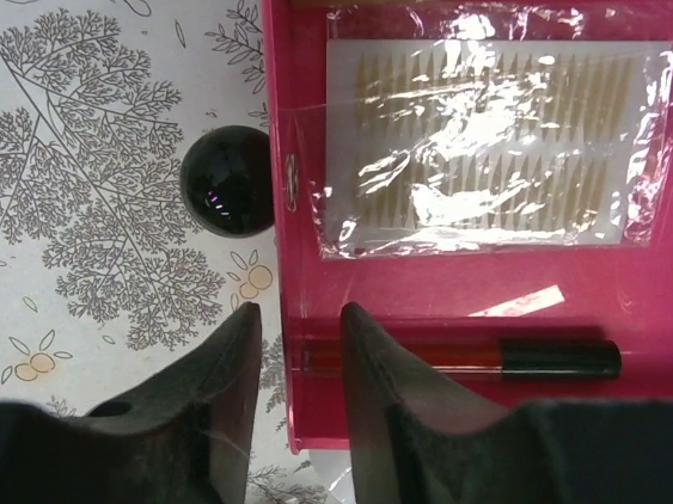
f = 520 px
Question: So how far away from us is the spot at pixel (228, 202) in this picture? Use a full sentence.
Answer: In this image, the depth of the spot at pixel (228, 202) is roughly 13.2cm.

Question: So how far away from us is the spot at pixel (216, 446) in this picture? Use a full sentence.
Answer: In this image, the depth of the spot at pixel (216, 446) is roughly 7.0cm.

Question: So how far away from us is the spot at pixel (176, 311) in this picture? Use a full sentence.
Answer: In this image, the depth of the spot at pixel (176, 311) is roughly 21.0cm.

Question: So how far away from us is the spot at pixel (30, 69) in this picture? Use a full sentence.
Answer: In this image, the depth of the spot at pixel (30, 69) is roughly 16.1cm.

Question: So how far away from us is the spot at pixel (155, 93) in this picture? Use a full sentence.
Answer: In this image, the depth of the spot at pixel (155, 93) is roughly 17.4cm.

